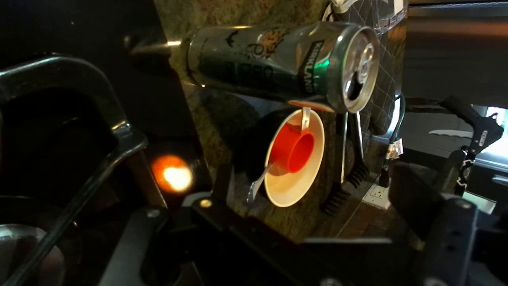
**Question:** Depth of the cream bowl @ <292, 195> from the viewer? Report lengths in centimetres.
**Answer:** 34.0 cm or so.

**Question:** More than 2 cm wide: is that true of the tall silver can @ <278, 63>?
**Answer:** yes

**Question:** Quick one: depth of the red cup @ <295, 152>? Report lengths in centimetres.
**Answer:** Roughly 33.6 cm.

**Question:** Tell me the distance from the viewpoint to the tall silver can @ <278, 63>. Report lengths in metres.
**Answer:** Somewhere near 0.195 m.

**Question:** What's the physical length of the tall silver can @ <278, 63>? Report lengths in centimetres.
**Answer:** Looks like 15.9 cm.

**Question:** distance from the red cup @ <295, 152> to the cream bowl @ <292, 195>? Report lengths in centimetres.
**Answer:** About 5.0 cm, straight-line.

